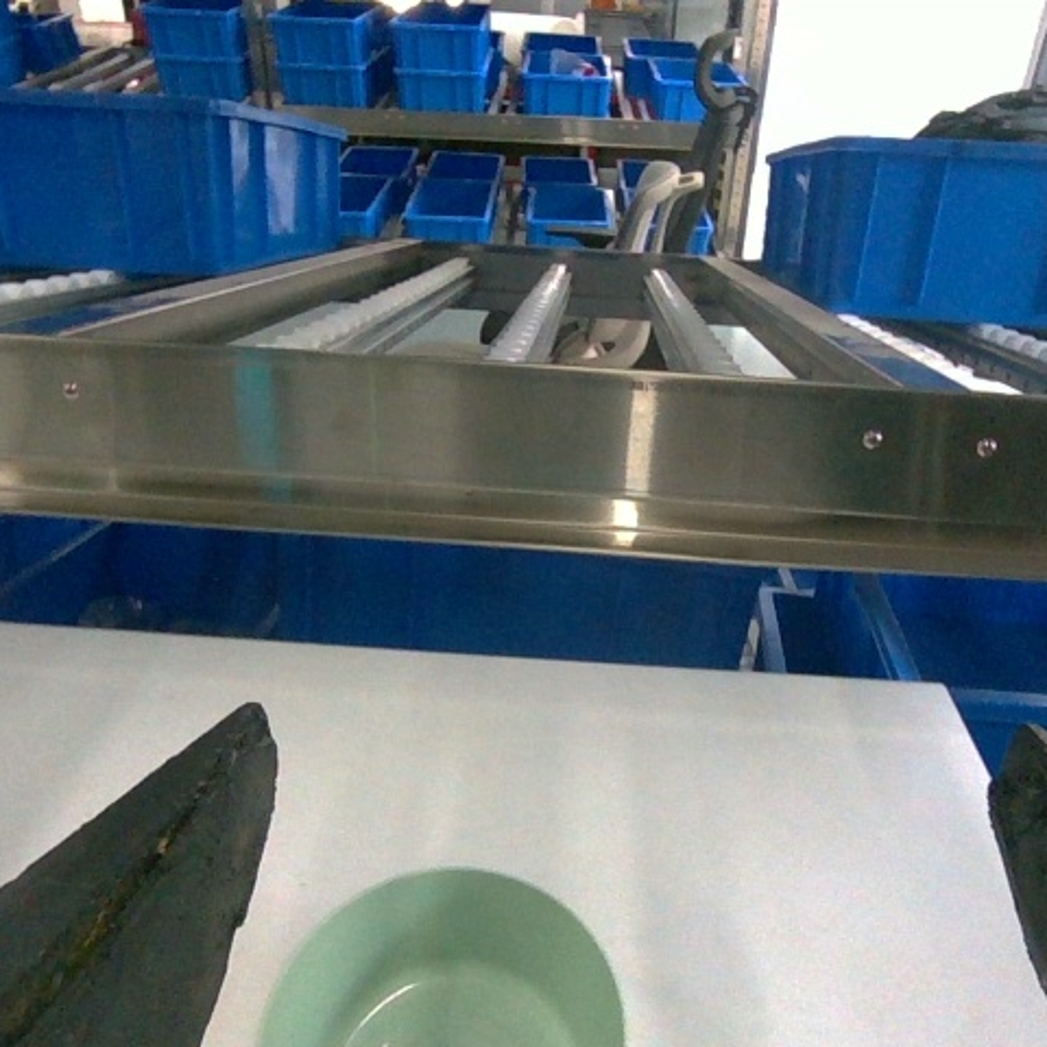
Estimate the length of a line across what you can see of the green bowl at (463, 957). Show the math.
True span ≈ 11.3 cm
Endpoints: (295, 957), (605, 957)
Span in pixels = 605 − 295 = 310 px
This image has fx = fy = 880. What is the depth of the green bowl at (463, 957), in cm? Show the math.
Distance = focal length × true span ÷ span in pixels = 880 × 11.3 ÷ 310 = 32.1 cm
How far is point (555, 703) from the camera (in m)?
0.502
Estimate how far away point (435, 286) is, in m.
1.063
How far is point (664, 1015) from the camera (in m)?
0.339
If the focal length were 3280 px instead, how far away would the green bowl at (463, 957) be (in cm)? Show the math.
Distance = focal length × true span ÷ span in pixels = 3280 × 11.3 ÷ 310 = 119.6 cm
